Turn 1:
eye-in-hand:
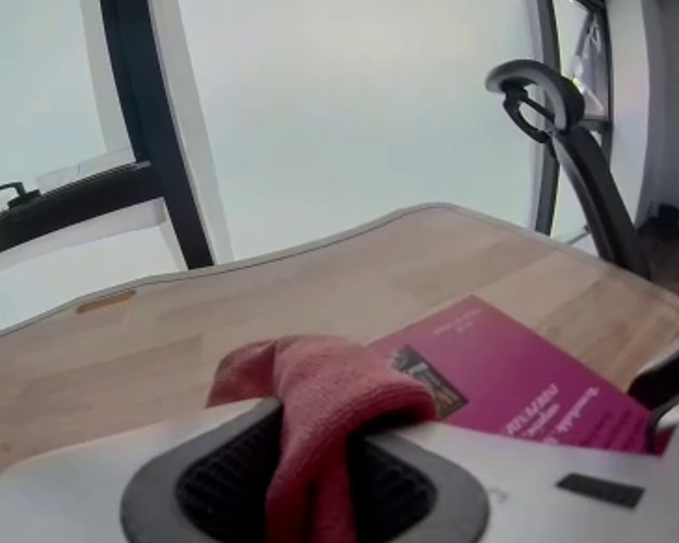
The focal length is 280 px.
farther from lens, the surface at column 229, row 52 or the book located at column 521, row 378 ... surface at column 229, row 52
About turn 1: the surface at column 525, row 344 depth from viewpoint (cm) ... 14.9
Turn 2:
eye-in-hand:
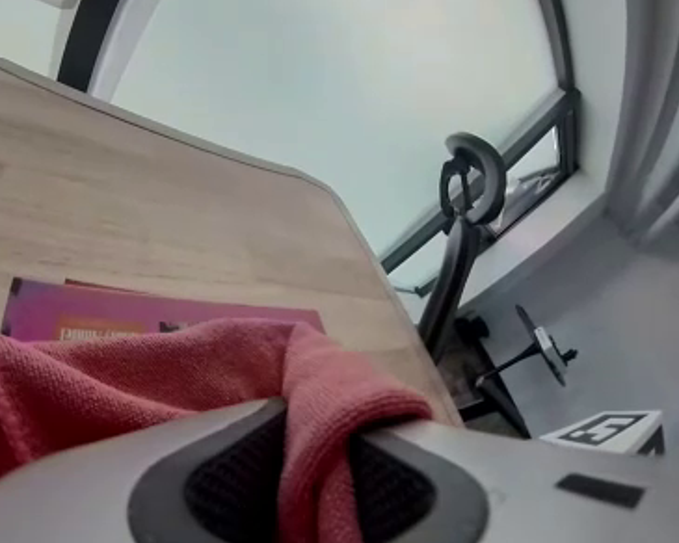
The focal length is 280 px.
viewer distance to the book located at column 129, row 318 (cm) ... 9.4
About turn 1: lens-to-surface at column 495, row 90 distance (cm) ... 47.1
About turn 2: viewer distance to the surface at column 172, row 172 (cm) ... 26.5
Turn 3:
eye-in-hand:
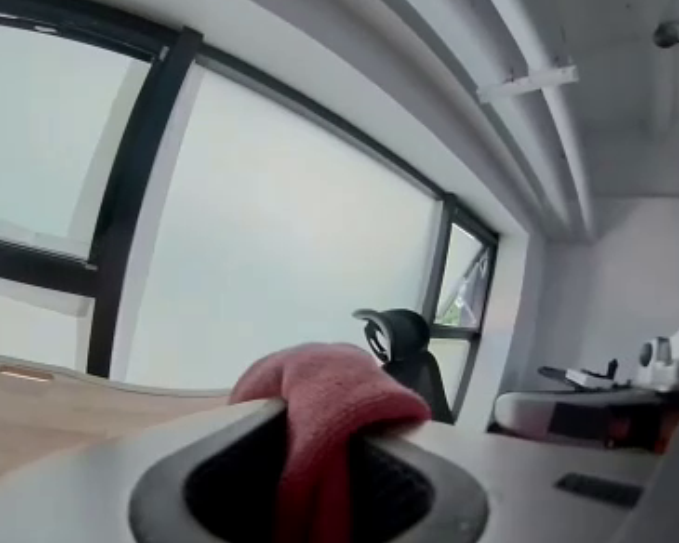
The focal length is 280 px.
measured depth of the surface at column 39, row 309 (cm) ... 58.1
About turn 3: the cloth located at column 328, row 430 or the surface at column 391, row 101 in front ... cloth located at column 328, row 430
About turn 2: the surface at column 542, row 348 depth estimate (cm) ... 199.7
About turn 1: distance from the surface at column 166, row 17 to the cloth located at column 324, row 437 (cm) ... 96.0
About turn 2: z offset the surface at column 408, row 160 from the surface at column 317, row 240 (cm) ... 83.1
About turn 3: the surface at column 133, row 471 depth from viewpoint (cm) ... 4.6
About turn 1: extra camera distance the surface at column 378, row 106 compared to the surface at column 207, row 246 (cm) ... 17.4
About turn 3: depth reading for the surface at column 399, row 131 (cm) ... 122.4
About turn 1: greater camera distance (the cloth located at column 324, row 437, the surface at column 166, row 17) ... surface at column 166, row 17
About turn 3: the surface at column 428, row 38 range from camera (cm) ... 88.6
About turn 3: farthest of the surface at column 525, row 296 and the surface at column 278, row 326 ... surface at column 525, row 296
